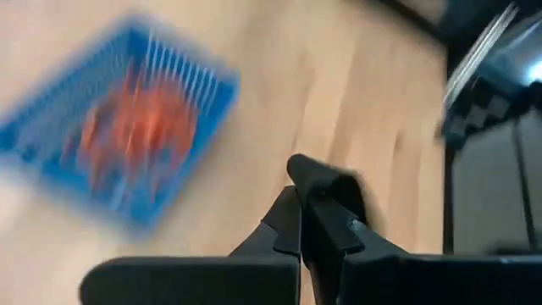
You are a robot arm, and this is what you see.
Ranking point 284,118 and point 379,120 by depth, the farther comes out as point 379,120.
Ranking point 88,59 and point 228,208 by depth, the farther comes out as point 228,208.
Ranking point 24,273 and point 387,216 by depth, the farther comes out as point 387,216.
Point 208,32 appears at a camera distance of 34.6 centimetres.
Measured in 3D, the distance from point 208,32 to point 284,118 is 14.6 centimetres.
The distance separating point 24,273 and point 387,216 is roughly 35.2 centimetres.
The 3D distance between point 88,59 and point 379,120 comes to 36.1 centimetres.
